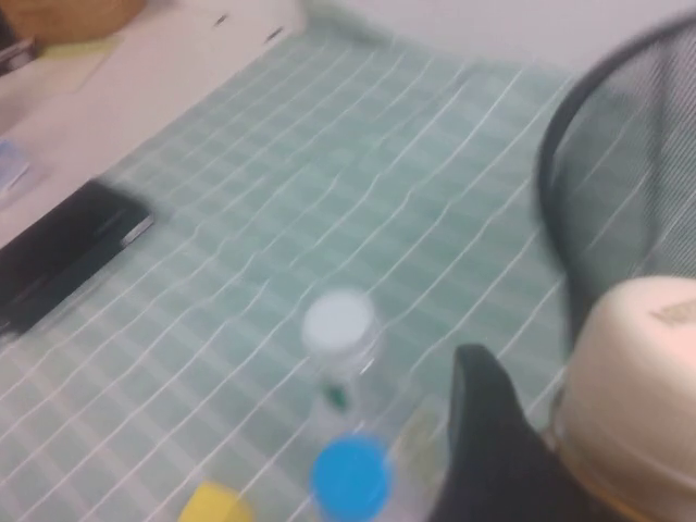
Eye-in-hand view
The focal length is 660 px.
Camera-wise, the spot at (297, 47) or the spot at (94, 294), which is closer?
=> the spot at (94, 294)
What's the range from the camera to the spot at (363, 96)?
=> 83.4 cm
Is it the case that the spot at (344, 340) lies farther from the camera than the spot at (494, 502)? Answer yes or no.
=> yes
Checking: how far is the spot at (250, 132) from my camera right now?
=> 83.9 cm
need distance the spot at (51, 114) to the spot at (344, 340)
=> 79.6 cm
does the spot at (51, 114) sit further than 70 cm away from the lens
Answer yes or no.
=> yes
